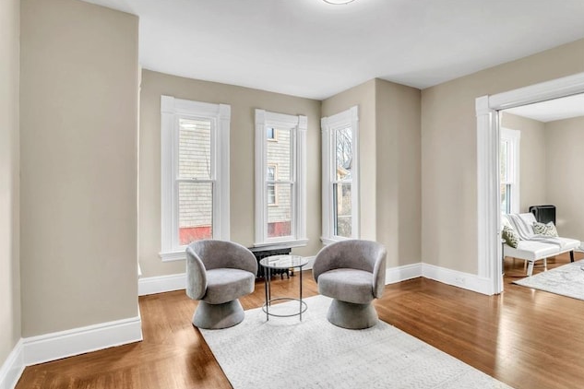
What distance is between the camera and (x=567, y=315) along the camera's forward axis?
3115 mm

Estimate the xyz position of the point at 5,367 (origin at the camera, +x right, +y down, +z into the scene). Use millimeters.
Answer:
(-1775, 1070, 1922)

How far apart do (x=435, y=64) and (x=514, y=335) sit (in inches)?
115

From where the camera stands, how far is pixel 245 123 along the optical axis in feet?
14.5

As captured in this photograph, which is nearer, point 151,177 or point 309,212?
point 151,177

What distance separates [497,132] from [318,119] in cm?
252

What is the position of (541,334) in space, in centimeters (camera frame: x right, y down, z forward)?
(219, 123, 271)

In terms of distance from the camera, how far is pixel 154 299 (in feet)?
12.0

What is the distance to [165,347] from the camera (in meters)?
2.52

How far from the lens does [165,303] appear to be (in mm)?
3510

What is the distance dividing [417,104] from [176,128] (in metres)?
3.39

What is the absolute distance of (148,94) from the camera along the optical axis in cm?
379

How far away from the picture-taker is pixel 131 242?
8.54 ft

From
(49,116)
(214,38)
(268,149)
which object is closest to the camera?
(49,116)

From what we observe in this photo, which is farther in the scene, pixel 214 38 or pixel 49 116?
pixel 214 38

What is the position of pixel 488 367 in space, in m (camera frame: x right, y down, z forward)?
(1.40, 1.23, 2.20)

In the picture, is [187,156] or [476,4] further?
[187,156]

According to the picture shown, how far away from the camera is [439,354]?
7.79 ft

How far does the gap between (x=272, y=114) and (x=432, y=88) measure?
2.32 m

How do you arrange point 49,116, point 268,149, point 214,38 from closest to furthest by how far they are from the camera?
point 49,116
point 214,38
point 268,149

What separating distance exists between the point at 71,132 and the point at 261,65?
2127 mm

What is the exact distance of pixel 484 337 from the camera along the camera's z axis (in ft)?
8.70

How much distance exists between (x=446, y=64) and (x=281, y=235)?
3185 mm
